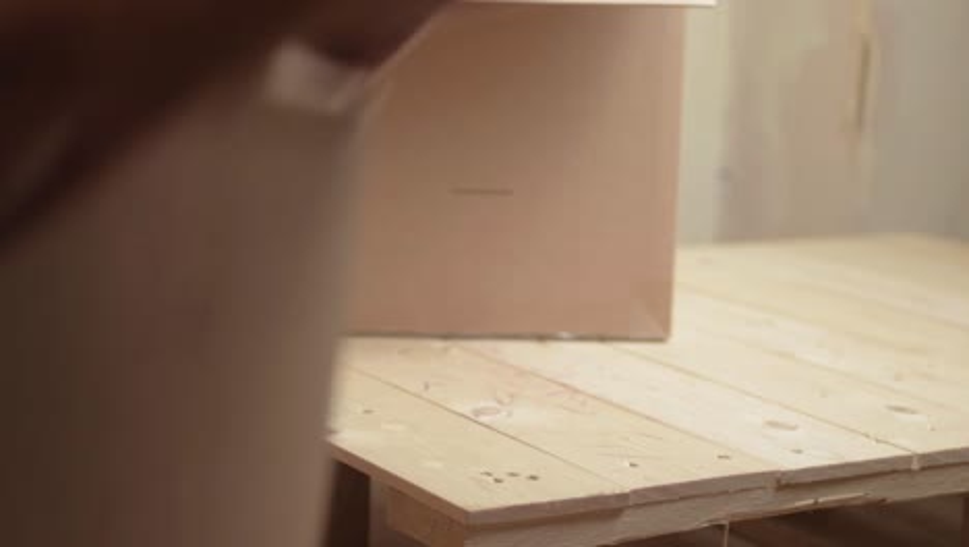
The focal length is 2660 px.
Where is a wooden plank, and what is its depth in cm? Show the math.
Pixel: (705, 411)
Edge pixels: (460, 344), (912, 465)
Span in the image = √((912 - 460)² + (465 - 344)²) = 468 px
Physical span ≈ 33.0 cm
Distance = focal length × physical span / span in the image = 2660 × 33.0 / 468 = 187.6 cm
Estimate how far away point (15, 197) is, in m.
1.028
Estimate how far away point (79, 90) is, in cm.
101.2
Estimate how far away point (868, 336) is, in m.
2.132
